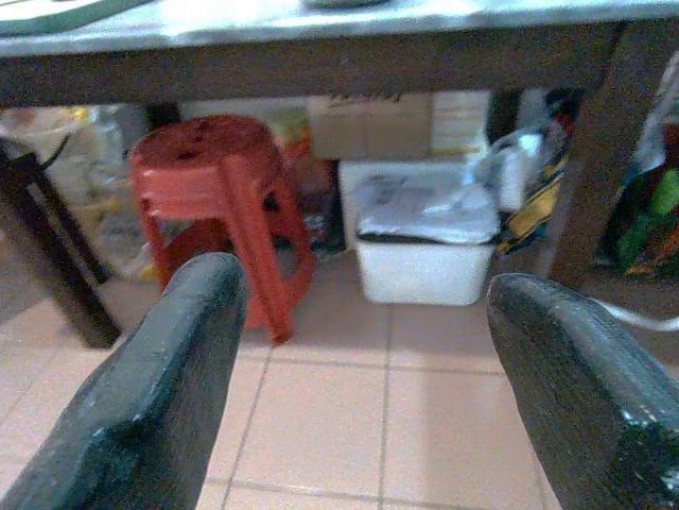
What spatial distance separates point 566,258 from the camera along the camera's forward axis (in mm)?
699

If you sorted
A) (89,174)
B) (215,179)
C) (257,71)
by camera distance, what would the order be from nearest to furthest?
(257,71) → (215,179) → (89,174)

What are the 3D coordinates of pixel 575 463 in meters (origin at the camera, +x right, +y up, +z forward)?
(0.037, -0.034, 0.069)

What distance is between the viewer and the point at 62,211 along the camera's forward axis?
1105mm

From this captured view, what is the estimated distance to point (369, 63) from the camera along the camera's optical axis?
1.795 feet

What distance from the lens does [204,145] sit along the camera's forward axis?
0.869m

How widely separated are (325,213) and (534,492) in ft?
2.654

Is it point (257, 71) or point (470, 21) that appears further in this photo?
point (257, 71)

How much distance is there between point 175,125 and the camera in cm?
94.9

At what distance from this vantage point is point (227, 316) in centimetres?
8.5

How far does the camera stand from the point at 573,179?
0.627 metres

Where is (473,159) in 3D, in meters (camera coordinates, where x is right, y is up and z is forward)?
(0.324, 0.232, 1.076)

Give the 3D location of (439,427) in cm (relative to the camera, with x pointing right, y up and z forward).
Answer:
(19.0, -34.8, 85.5)

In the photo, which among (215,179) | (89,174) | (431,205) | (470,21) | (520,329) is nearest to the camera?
(520,329)

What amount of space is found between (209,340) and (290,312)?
949mm

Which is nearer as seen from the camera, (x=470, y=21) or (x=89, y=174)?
(x=470, y=21)

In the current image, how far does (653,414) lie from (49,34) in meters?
0.739

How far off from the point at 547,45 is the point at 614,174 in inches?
8.34

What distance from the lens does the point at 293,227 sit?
3.628 ft

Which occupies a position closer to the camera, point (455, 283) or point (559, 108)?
point (455, 283)

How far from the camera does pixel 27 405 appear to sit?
3.124 ft

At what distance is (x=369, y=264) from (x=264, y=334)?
0.314m

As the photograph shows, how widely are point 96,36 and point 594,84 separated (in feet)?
2.061
